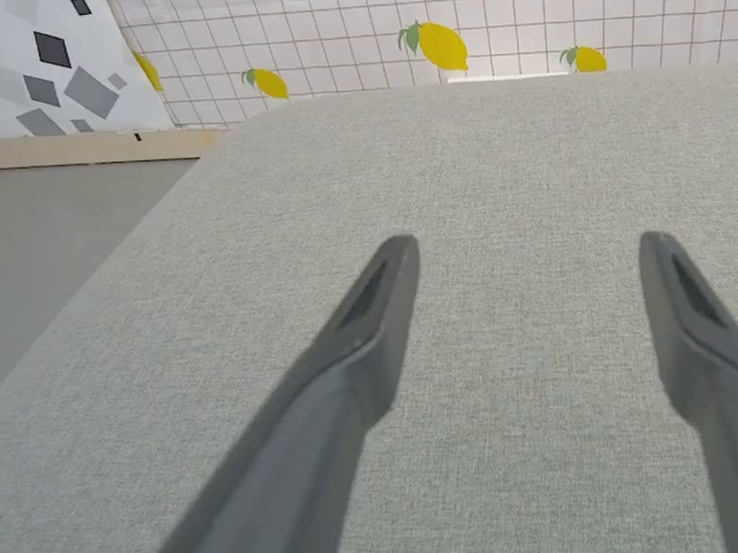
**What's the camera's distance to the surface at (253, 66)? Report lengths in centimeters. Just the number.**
105.4

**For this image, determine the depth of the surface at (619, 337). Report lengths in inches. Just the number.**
9.0

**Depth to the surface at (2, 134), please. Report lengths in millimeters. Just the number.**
1342

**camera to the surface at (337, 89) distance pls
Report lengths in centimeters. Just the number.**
103.9

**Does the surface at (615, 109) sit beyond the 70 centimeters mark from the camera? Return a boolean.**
false

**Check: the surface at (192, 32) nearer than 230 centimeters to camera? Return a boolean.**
true

